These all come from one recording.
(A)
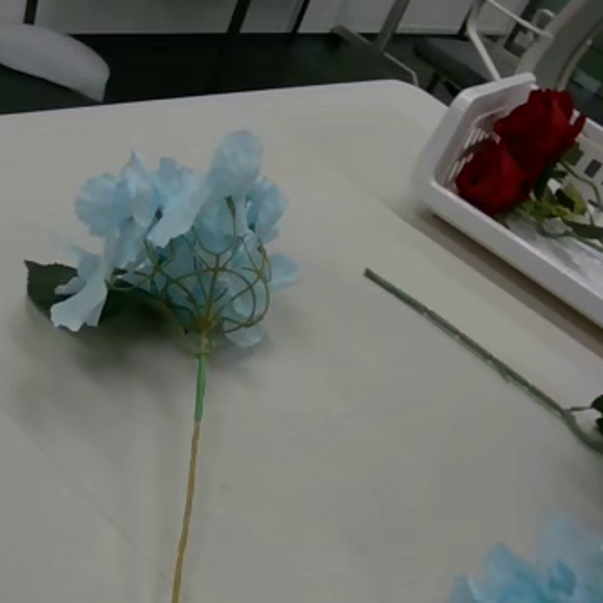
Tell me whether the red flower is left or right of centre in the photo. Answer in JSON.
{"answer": "right"}
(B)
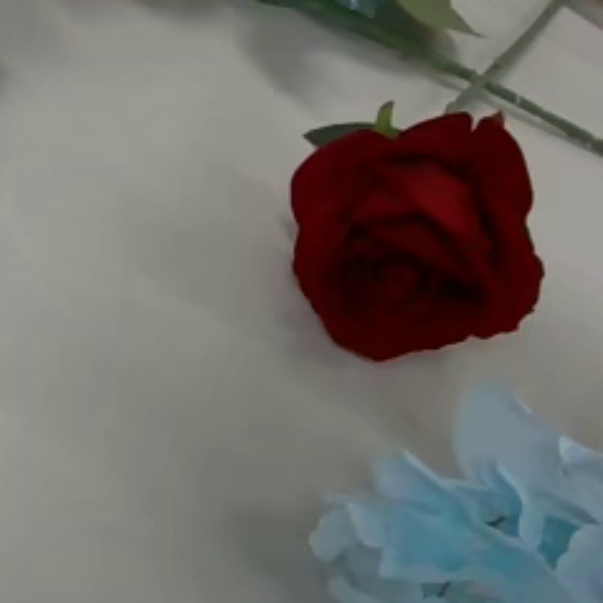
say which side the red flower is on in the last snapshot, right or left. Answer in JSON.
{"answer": "right"}
